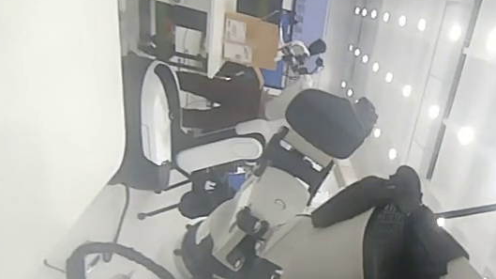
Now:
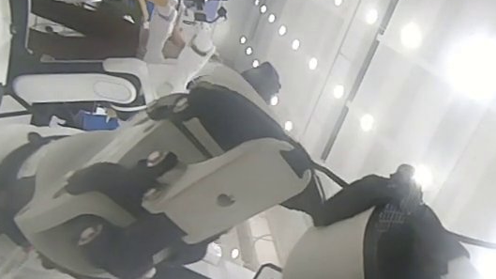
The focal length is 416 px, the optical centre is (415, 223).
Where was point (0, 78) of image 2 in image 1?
[167, 156]
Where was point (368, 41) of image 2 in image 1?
[455, 57]
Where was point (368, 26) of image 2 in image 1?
[454, 43]
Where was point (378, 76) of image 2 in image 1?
[469, 88]
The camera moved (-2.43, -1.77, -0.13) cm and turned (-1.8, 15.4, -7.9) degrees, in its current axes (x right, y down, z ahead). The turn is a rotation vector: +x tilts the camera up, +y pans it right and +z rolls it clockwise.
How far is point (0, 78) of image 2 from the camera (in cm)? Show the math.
In image 1: (167, 156)
Lens distortion: small
Without the rotation = (167, 156) rotated by (1.8, -15.4, 7.9) degrees = (-4, 74)
Shift in x = -4 - 0 = -4 px, too small to triangulate
Depth by eye ≈ 174.6 cm
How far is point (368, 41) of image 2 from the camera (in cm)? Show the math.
In image 1: (455, 57)
Lens distortion: small
Without the rotation = (455, 57) rotated by (1.8, -15.4, 7.9) degrees = (366, 41)
Shift in x = 366 - 368 = -2 px, too small to triangulate
Depth by eye ≈ 625.4 cm
